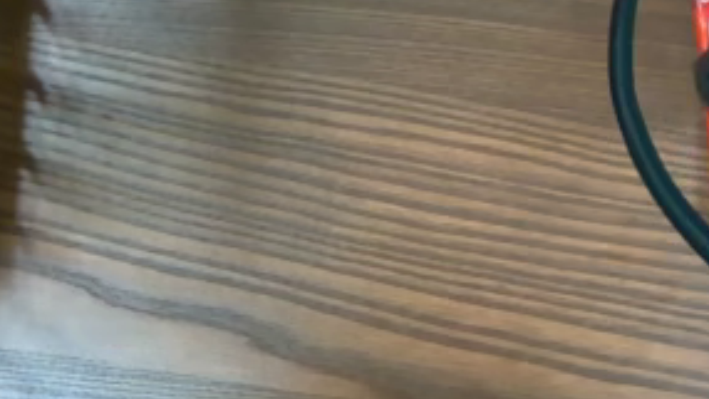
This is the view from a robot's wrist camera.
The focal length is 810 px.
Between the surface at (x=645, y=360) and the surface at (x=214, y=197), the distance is 8.7 inches.
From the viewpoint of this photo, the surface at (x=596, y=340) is 15.0 inches away.
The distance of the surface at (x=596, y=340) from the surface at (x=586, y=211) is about 2.4 inches.
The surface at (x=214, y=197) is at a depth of 15.2 inches.
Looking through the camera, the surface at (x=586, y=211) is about 15.0 inches away.
